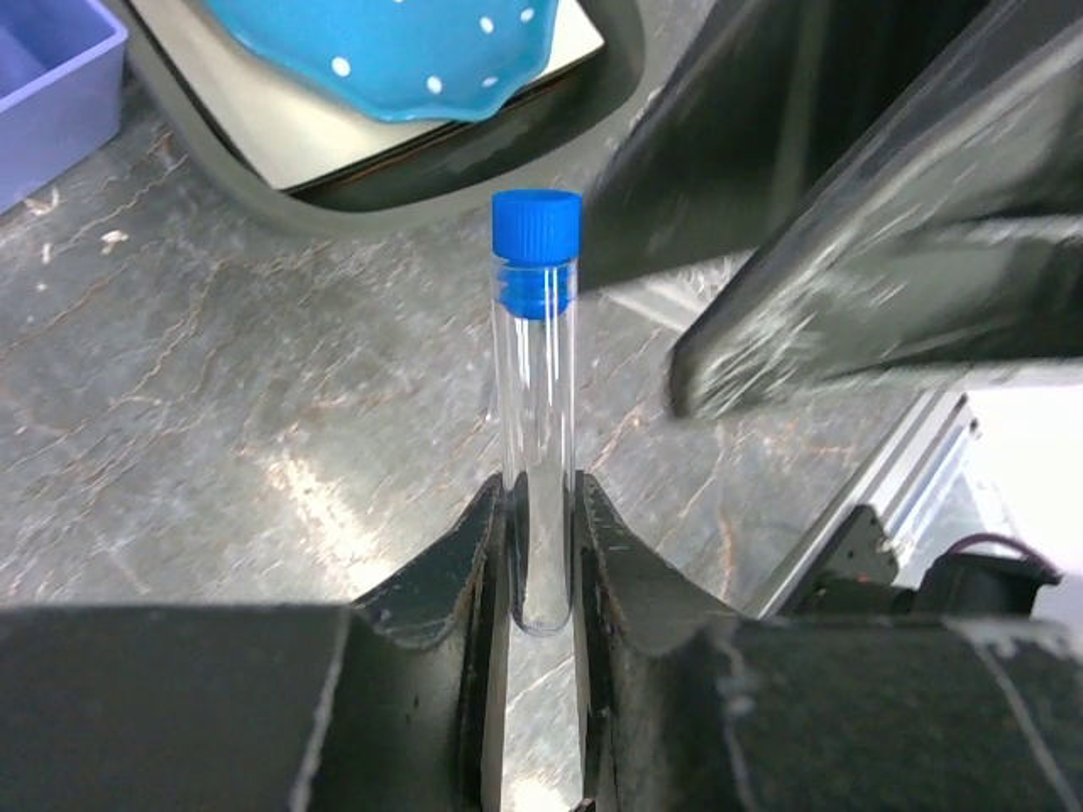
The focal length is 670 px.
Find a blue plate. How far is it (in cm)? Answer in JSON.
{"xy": [403, 60], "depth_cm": 28.3}
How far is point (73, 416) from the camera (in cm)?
24.8
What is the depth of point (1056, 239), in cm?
10.0
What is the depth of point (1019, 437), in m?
0.63
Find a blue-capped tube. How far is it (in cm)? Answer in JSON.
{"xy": [535, 220], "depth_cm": 8.8}
